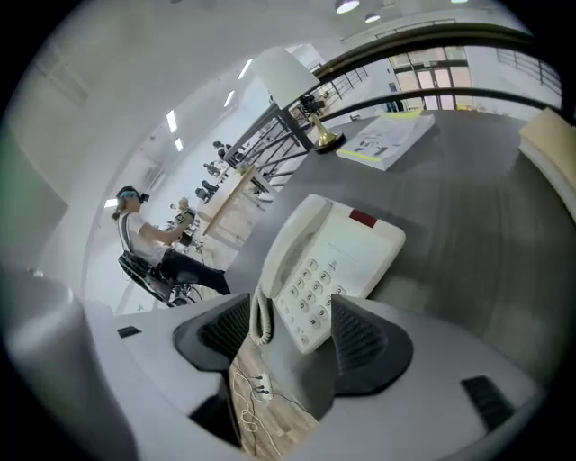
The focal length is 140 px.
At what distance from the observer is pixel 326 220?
194 millimetres

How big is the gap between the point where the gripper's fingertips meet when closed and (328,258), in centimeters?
8.8

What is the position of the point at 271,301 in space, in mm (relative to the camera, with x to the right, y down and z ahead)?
(-41, 160, 275)

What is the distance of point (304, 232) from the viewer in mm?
196

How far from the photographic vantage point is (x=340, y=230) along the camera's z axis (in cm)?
17.3

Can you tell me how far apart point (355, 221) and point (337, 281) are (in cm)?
7.8

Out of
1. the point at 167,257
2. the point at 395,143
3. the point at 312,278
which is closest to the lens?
the point at 312,278

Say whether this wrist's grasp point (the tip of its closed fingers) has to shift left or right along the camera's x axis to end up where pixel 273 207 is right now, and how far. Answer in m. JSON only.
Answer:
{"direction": "left", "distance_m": 0.054}

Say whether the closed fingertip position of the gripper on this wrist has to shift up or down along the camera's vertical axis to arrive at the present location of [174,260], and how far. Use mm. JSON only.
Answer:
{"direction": "down", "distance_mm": 169}

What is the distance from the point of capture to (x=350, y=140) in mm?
372

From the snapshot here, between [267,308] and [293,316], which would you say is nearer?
[293,316]

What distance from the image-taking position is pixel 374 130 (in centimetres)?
32.4

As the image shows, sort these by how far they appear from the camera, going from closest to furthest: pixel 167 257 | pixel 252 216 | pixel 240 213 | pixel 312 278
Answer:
pixel 312 278 < pixel 167 257 < pixel 252 216 < pixel 240 213

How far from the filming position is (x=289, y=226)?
21.0cm

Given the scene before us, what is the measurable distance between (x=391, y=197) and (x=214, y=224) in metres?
1.275

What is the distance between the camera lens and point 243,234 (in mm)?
2409

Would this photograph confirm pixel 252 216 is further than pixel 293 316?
Yes

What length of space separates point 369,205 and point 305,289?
199 mm

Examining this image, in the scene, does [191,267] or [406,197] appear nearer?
[406,197]

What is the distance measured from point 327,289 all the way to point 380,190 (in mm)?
225

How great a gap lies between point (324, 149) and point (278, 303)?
1.665 ft

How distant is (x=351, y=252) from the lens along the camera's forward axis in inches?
5.99

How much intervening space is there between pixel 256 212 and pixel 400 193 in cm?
246.4

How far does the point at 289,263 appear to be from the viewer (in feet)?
0.676

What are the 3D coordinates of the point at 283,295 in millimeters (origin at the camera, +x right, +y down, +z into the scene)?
(-11, 110, 208)

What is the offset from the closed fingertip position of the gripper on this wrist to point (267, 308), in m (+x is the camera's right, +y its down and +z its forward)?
(-0.042, 0.121, 0.162)

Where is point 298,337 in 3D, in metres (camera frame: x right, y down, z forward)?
(0.012, 0.153, 0.161)
